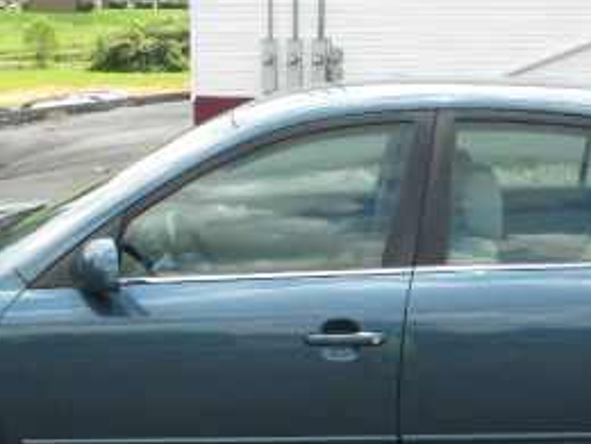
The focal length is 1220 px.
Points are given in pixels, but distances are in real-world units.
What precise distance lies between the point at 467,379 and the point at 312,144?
0.83m

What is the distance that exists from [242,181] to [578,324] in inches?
41.7

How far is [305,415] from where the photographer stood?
3409 mm

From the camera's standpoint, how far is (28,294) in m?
3.52

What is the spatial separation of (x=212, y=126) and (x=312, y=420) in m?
1.03

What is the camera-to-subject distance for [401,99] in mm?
3692

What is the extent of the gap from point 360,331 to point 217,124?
0.92 m

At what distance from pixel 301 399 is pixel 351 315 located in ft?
0.90

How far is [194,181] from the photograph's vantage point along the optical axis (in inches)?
142

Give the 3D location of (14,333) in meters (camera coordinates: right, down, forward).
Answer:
(-0.78, 0.31, 3.47)

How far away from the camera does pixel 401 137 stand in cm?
360

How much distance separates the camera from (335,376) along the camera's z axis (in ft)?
11.1

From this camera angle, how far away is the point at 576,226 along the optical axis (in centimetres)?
360

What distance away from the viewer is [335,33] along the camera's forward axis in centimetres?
2240

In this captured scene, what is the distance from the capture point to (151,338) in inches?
135

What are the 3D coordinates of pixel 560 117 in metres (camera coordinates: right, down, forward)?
(0.79, -0.31, 3.61)

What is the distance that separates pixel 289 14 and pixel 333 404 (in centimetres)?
1955

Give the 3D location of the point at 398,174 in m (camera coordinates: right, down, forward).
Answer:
(0.30, -0.14, 3.58)
